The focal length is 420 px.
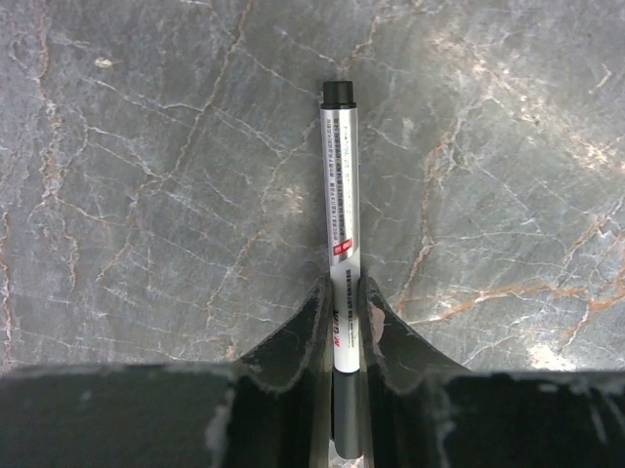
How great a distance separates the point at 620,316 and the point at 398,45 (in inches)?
4.83

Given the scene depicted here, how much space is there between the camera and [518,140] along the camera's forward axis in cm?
12.6

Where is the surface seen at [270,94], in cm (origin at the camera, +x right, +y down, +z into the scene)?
(-1.2, -4.3, 13.2)

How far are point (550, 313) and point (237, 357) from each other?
0.119 m

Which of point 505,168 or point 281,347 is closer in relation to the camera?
point 281,347

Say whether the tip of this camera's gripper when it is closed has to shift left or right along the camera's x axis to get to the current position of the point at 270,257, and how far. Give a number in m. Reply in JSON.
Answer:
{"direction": "left", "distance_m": 0.027}

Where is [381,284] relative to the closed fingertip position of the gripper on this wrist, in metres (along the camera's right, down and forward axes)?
(0.013, -0.001, 0.001)

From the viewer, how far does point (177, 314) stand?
165 millimetres

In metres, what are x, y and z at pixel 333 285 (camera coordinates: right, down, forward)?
(0.007, 0.017, 0.140)

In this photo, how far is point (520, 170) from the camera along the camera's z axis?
0.129 m

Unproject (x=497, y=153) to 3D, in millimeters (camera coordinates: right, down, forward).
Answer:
(59, -25, 128)

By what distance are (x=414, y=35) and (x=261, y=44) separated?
0.045 m

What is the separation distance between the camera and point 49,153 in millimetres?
149

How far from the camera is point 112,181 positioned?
14.9 centimetres

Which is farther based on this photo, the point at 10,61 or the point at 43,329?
the point at 43,329

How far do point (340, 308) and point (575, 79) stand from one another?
0.102 meters

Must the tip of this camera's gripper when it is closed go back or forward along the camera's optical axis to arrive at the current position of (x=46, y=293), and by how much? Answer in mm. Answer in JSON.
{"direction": "forward", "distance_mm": 21}

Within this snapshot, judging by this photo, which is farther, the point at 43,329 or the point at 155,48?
the point at 43,329

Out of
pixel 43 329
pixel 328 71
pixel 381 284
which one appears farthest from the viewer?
pixel 43 329

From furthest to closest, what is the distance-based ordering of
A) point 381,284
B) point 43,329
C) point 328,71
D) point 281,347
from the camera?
1. point 43,329
2. point 381,284
3. point 328,71
4. point 281,347

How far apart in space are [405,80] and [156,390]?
11.5cm

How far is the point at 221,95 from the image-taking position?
134 millimetres

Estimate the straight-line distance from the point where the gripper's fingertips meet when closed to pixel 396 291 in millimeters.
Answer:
19

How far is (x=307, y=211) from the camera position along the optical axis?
0.471 ft

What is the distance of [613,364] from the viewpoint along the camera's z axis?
0.487 feet

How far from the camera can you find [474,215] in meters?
0.136

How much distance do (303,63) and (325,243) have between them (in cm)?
5.8
